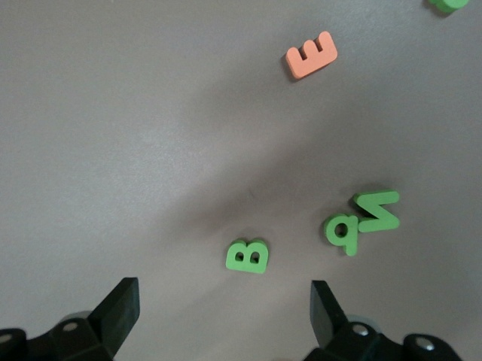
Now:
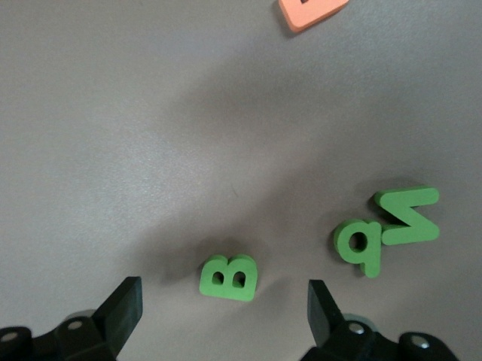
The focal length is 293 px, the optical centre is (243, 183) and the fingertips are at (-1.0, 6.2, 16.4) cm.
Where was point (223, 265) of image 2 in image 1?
[243, 247]
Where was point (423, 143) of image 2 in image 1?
[389, 158]
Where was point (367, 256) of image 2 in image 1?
[347, 240]
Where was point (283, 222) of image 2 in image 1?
[287, 215]
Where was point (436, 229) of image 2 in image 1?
[397, 220]
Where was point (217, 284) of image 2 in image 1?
[239, 260]
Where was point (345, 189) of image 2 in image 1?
[332, 192]
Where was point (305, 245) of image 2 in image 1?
[303, 232]
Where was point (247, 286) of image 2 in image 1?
[260, 263]
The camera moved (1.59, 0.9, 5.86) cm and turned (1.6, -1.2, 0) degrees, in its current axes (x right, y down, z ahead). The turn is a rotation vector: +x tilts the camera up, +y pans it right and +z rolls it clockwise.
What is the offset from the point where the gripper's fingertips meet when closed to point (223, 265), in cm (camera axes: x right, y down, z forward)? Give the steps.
Match in image 1: (243, 247)
Lens distortion: small
Corrected for the turn = (243, 247) rotated by (-1.6, 1.2, 0) degrees = (249, 256)
Disparity in x = 249 - 223 = 26 px
Pixels from centre = 249 - 243 = 6 px
Depth = (focal length × move right - pixels from centre × move ahead) / disparity = (293 × 1.59 - 6 × 5.86) / 26 = (465.87 - 35.16) / 26 = 430.71 / 26 = 16.6 cm
Right of the camera = (x - centre x) × depth / focal length = (223 - 243) × 16.6 / 293 = -1.1 cm
Down from the camera = (y - centre y) × depth / focal length = (265 - 183) × 16.6 / 293 = 4.6 cm
Offset = (right, down, depth) - fingertips = (-1.1, 4.6, 16.6) - (-1.0, 6.2, 16.4) = (-0.1, -1.6, 0.2) cm
Between the fingers? maybe
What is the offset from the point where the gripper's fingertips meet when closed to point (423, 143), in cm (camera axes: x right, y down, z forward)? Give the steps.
Match in image 1: (389, 158)
Lens distortion: small
Corrected for the turn = (389, 158) rotated by (-1.6, 1.2, 0) degrees = (396, 166)
Disparity in x = 396 - 423 = -27 px
Pixels from centre = 396 - 243 = 153 px
Depth = (focal length × move right - pixels from centre × move ahead) / disparity = (293 × 1.59 - 153 × 5.86) / (-27) = (465.87 - 896.58) / (-27) = -430.71 / (-27) = 16.0 cm
Right of the camera ≈ 10.0 cm
Down from the camera ≈ -2.2 cm
Offset = (right, down, depth) - fingertips = (10.0, -2.2, 16.0) - (-1.0, 6.2, 16.4) = (11.0, -8.4, -0.4) cm
Between the fingers? no
